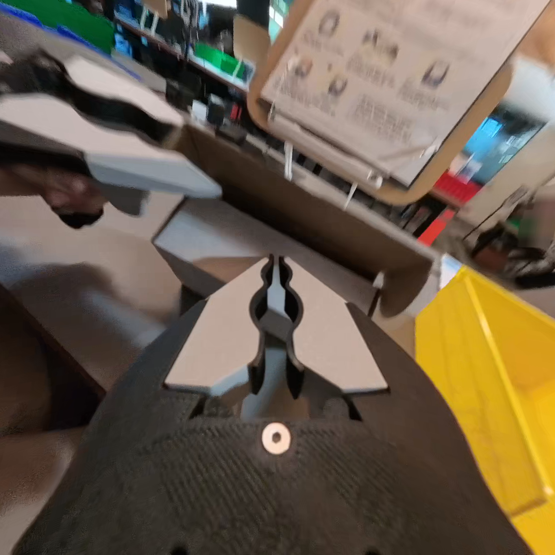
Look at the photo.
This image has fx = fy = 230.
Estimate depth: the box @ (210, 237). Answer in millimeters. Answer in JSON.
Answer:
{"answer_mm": 164}
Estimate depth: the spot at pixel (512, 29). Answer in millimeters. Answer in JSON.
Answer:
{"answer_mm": 305}
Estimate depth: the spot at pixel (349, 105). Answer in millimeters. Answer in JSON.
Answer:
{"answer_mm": 351}
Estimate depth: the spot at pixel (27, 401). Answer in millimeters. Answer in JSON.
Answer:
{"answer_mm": 210}
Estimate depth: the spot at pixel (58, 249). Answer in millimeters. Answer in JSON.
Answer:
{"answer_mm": 219}
